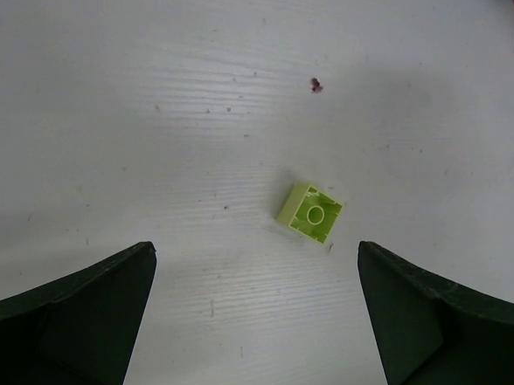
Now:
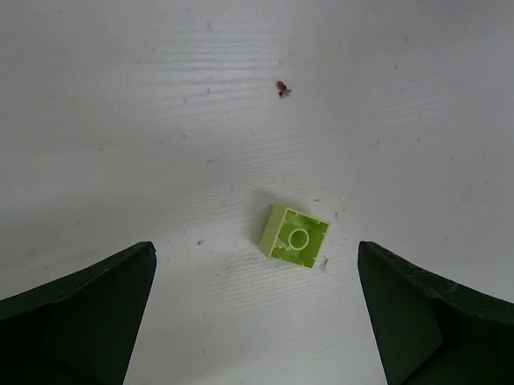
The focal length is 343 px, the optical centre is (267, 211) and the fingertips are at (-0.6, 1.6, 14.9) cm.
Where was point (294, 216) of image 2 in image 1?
[313, 195]
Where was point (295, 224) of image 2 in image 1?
[314, 202]
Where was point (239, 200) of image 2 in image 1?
[265, 175]
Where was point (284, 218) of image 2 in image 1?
[307, 193]
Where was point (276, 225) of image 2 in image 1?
[298, 199]
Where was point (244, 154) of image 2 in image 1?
[275, 137]
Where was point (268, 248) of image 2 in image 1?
[287, 220]
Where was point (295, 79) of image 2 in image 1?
[328, 78]
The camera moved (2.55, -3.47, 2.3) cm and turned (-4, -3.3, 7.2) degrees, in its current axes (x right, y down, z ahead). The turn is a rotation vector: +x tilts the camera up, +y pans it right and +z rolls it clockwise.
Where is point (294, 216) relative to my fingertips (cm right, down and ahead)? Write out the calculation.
In image 1: (313, 195)
Lens distortion: small
Corrected for the turn = (313, 195) rotated by (4, 3.3, -7.2) degrees = (330, 164)
Shift in y = 164 - 216 = -52 px
Pixels from centre = 164 - 211 = -47 px
Depth = (focal length · move down - pixels from centre · move ahead) / shift = (343 · (-3.47) - (-47) · 2.3) / (-52) = (-1190.21 - (-108.1)) / (-52) = -1082.11 / (-52) = 20.8 cm
Right of the camera = (x - centre x) · depth / focal length = (294 - 267) · 20.8 / 343 = 1.6 cm
Down from the camera = (y - centre y) · depth / focal length = (216 - 211) · 20.8 / 343 = 0.3 cm
From the fingertips = (right, down, depth) - fingertips = (1.6, 0.3, 20.8) - (-0.6, 1.6, 14.9) = (2.2, -1.3, 5.9) cm
Between the fingers? no
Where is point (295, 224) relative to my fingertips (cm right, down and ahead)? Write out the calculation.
In image 1: (314, 202)
Lens distortion: small
Corrected for the turn = (314, 202) rotated by (4, 3.3, -7.2) degrees = (332, 171)
Shift in y = 171 - 224 = -53 px
Pixels from centre = 171 - 211 = -40 px
Depth = (focal length · move down - pixels from centre · move ahead) / shift = (343 · (-3.47) - (-40) · 2.3) / (-53) = (-1190.21 - (-92)) / (-53) = -1098.21 / (-53) = 20.7 cm
Right of the camera = (x - centre x) · depth / focal length = (295 - 267) · 20.7 / 343 = 1.7 cm
Down from the camera = (y - centre y) · depth / focal length = (224 - 211) · 20.7 / 343 = 0.8 cm
From the fingertips = (right, down, depth) - fingertips = (1.7, 0.8, 20.7) - (-0.6, 1.6, 14.9) = (2.3, -0.8, 5.8) cm
Between the fingers? no
